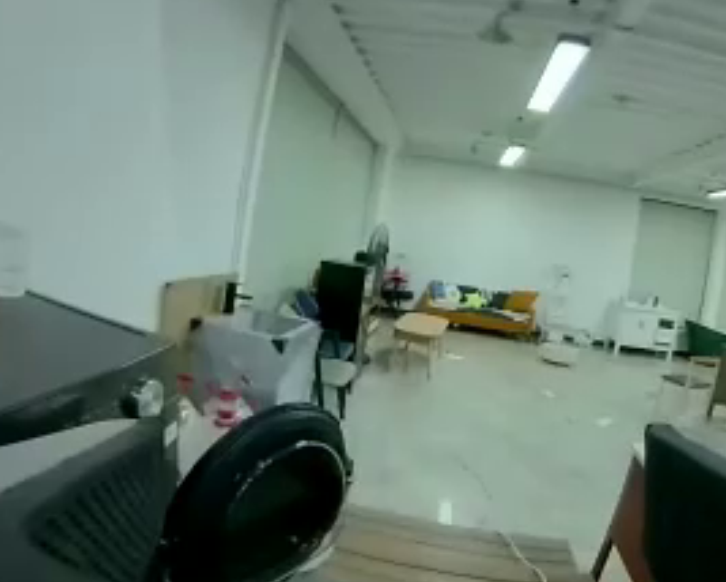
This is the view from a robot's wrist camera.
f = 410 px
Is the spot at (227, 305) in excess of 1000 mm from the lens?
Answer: Yes
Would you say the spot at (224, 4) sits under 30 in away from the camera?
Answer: No
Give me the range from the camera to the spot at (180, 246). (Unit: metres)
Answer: 1.827
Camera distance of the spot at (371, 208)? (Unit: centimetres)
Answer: 530.0
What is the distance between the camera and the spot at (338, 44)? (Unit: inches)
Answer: 110.3
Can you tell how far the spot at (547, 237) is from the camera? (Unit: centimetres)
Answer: 514.7
